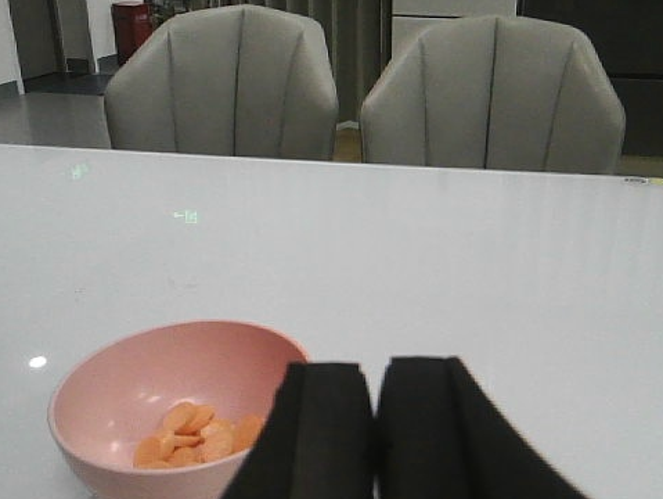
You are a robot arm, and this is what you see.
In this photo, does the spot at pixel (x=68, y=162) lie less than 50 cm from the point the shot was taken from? no
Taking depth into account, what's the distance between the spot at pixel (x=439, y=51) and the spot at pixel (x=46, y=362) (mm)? 1009 mm
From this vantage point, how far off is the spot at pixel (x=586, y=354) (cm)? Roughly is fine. 49 cm
